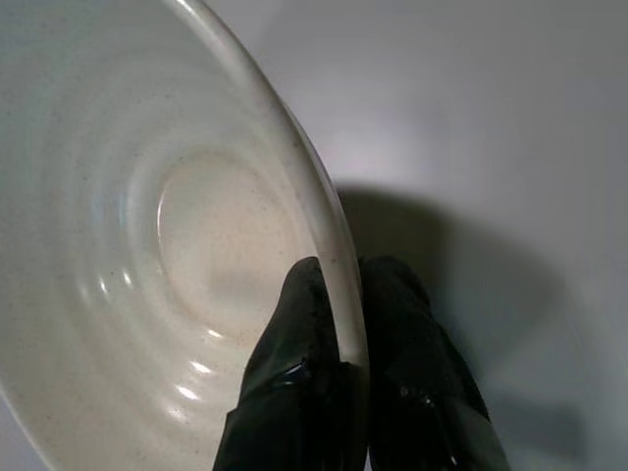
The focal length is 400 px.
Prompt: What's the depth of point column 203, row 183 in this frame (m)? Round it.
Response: 0.13 meters

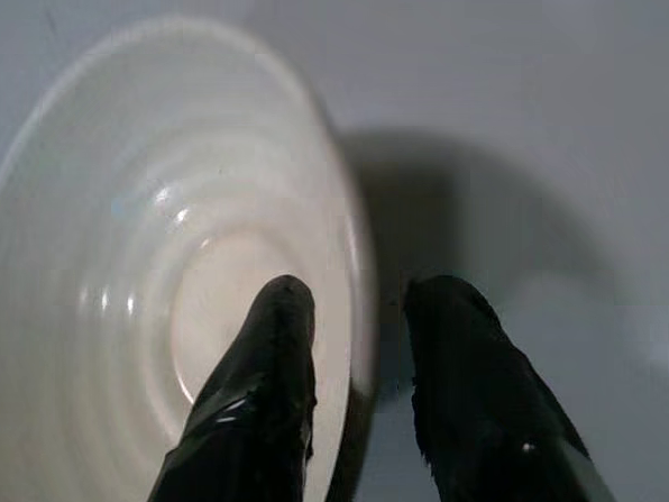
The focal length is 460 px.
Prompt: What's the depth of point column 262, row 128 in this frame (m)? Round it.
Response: 0.14 meters

